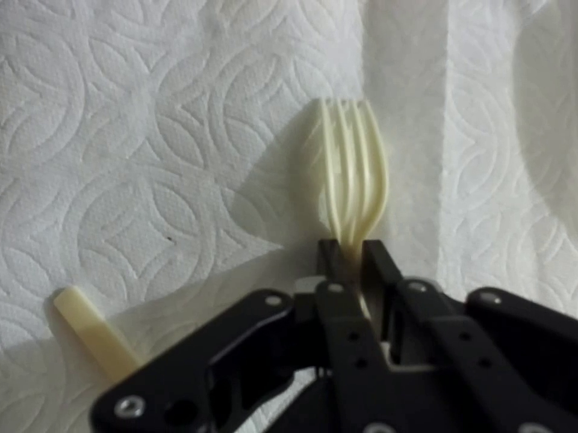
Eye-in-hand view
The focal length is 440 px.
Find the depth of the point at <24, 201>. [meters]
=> 0.165 m from the camera.
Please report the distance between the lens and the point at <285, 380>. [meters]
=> 0.124 m or so.
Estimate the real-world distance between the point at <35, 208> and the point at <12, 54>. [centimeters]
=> Just about 6.0 cm.
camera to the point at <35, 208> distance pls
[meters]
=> Around 0.165 m.
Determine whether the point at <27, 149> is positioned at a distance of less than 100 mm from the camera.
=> No.
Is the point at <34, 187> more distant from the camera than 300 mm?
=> No.
